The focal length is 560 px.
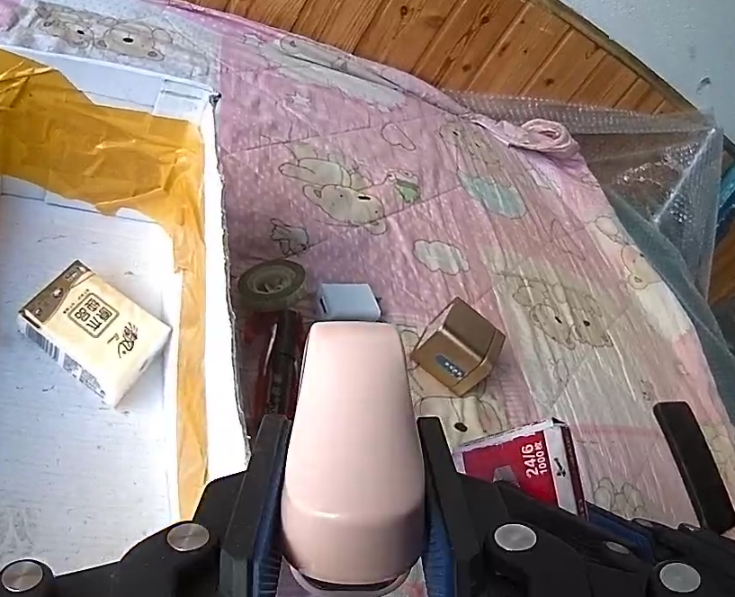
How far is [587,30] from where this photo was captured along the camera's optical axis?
72.6cm

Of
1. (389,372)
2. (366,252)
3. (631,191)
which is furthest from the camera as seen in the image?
(631,191)

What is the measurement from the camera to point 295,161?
20.34 inches

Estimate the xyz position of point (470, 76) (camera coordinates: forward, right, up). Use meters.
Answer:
(0.770, 0.155, 0.330)

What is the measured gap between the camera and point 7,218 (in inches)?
12.27

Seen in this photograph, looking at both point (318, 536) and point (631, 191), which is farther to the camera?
point (631, 191)

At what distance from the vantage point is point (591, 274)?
691mm

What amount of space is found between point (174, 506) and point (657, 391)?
563 millimetres

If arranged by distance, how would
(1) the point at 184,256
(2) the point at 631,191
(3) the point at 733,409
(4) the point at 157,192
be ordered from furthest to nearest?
1. (2) the point at 631,191
2. (3) the point at 733,409
3. (4) the point at 157,192
4. (1) the point at 184,256

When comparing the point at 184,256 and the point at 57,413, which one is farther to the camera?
the point at 184,256

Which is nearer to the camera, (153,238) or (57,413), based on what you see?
(57,413)

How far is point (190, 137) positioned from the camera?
323 mm

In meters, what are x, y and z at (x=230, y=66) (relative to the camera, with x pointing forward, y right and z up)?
(0.572, -0.153, 0.261)

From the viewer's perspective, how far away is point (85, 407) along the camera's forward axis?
27.5 cm

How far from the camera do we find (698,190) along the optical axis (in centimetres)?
94.1

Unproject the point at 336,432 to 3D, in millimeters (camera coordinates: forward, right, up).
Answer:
(92, -5, -23)

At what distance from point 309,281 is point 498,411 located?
0.612 ft

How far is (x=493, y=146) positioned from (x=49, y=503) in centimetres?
73.9

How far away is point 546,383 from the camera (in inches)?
19.55

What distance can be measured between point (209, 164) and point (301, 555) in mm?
233

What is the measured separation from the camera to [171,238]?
1.193 ft

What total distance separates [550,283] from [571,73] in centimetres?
40.1

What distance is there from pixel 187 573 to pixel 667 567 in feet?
0.234
